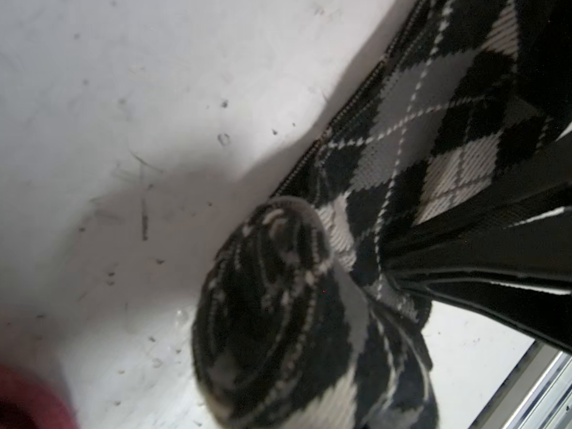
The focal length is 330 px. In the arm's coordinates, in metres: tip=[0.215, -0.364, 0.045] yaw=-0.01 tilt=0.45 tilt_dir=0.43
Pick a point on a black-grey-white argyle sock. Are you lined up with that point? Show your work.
Black-grey-white argyle sock: pixel (432, 132)
Where the gripper would land: (288, 335)
Gap right in the image: about 0.051 m
Gap up in the image: about 0.069 m
Image right, in the arm's axes = (cos(yaw), sin(yaw)) = (cos(-0.01), sin(-0.01)) = (1.000, -0.010)
Image up, in the arm's axes = (-sin(yaw), cos(yaw)) = (0.010, 1.000)
Move = gap right * image right + gap up * image up = 0.051 * (1.000, -0.010) + 0.069 * (0.010, 1.000) = (0.052, 0.068) m
Goal = tip + move = (0.215, -0.364) + (0.052, 0.068) = (0.267, -0.296) m
Length of the move = sqrt(0.052^2 + 0.068^2) = 0.086 m
Lined up (within 0.02 m)? 0.086 >= 0.02, so no
